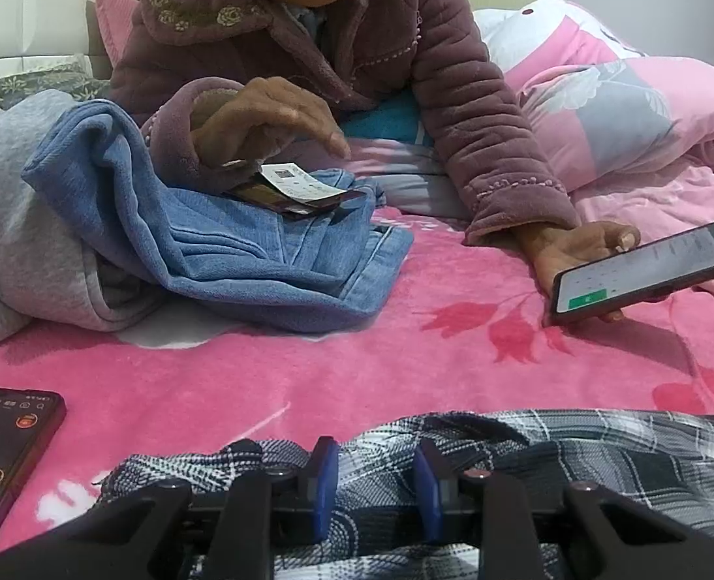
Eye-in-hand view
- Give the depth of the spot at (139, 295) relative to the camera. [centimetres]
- About 27.6cm.
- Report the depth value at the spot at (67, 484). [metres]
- About 0.152m.
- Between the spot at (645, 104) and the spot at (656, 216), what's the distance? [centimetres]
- About 16.3cm.
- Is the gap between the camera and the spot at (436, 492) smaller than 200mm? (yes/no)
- Yes.
